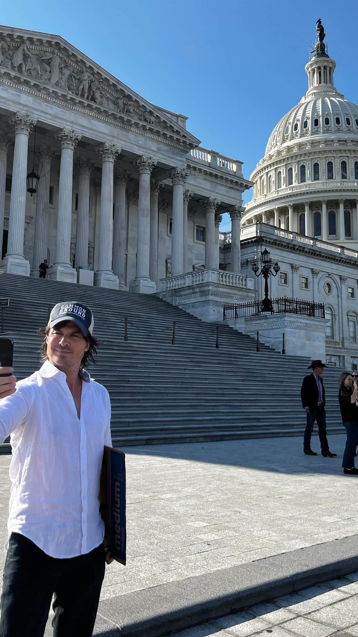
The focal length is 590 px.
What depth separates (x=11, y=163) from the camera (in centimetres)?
3918

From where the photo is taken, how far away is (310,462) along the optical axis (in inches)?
465

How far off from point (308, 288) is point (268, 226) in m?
8.32

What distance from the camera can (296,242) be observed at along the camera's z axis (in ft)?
201

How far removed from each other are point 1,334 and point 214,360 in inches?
321

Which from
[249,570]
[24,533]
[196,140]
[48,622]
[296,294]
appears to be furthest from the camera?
[296,294]

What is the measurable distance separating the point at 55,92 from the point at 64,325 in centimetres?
3512

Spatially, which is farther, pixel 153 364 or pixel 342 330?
pixel 342 330

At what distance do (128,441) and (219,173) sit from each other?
3546cm

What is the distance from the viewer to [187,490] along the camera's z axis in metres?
8.39

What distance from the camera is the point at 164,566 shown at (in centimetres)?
511

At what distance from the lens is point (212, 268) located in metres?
37.7

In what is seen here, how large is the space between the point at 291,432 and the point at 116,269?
82.4 feet

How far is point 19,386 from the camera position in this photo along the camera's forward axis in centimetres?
279

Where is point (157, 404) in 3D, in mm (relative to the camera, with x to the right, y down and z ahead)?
(-577, 2353, 16355)

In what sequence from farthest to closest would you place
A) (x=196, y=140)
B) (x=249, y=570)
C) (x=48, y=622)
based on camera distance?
(x=196, y=140), (x=249, y=570), (x=48, y=622)

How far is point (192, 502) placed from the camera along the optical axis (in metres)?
7.63

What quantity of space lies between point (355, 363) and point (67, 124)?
44215 millimetres

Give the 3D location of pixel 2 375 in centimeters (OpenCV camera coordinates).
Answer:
(-75, 24, 251)

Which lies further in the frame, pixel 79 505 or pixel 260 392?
pixel 260 392

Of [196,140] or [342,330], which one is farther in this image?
[342,330]

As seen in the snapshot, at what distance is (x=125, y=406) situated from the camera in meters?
15.7

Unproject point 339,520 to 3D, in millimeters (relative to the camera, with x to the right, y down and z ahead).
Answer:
(1854, 2325, 6890)
